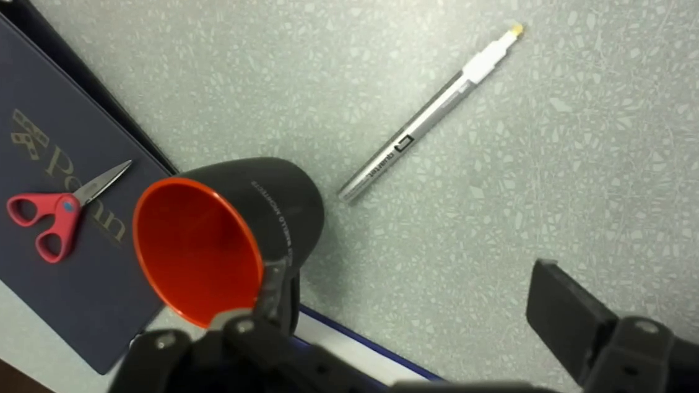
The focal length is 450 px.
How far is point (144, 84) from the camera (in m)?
0.33
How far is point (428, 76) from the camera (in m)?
0.23
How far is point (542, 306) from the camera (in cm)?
15.2
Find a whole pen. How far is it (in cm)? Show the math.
Position in the image: (426, 119)
Opposite edges: (344, 201), (521, 25)
Size in pixels = sqrt((521 - 344)^2 + (201 - 25)^2) = 250 px
Physical size ≈ 13.2 cm
Depth = focal length * physical size / size in pixels = 450 * 13.2 / 250 = 23.8 cm
